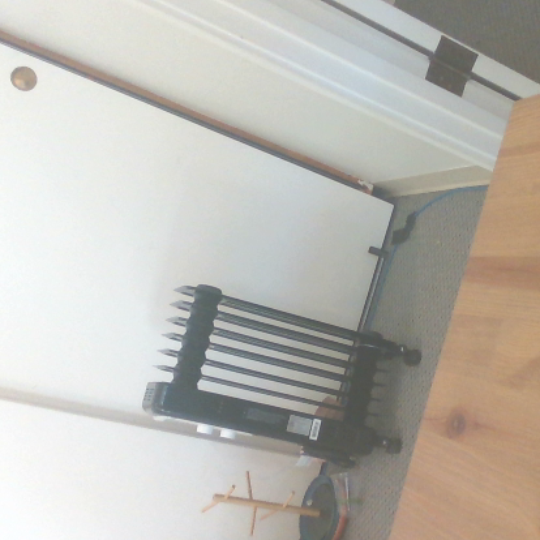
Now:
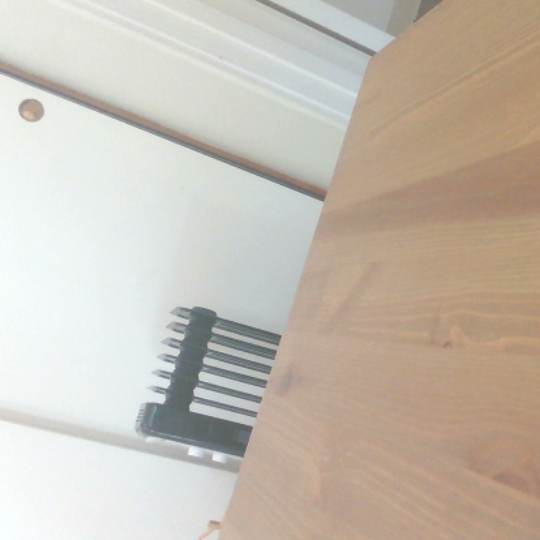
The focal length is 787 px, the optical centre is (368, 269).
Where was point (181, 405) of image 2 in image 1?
[190, 383]
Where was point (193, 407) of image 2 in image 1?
[201, 385]
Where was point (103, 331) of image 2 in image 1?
[102, 307]
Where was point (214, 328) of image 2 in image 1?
[219, 305]
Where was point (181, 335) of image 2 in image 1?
[187, 313]
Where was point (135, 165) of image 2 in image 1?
[131, 137]
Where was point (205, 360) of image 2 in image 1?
[211, 338]
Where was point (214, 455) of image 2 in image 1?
[222, 432]
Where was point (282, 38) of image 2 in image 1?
[303, 19]
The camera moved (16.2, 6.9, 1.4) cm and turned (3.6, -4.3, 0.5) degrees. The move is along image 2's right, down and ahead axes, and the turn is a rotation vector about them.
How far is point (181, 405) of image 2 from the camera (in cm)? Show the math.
Same point in image 1: (190, 383)
Lens distortion: small
Without the rotation = (190, 383) rotated by (-3.6, 4.3, -0.5) degrees = (251, 433)
Parallax in x = 251 − 181 = 70 px
Pixels from centre = 251 − 368 = -117 px
Depth = (focal length × move right − pixels from centre × move ahead) ÷ parallax = (787 × 16.2 − (-117) × 1.4) ÷ 70 = (12749.4 − (-163.8)) ÷ 70 = 12913.2 ÷ 70 = 184.5 cm
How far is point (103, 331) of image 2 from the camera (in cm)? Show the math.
Same point in image 1: (102, 307)
Lens distortion: small
Without the rotation = (102, 307) rotated by (-3.6, 4.3, -0.5) degrees = (166, 357)
Parallax in x = 166 − 103 = 63 px
Pixels from centre = 166 − 368 = -202 px
Depth = (focal length × move right − pixels from centre × move ahead) ÷ parallax = (787 × 16.2 − (-202) × 1.4) ÷ 63 = (12749.4 − (-282.8)) ÷ 63 = 13032.2 ÷ 63 = 206.9 cm
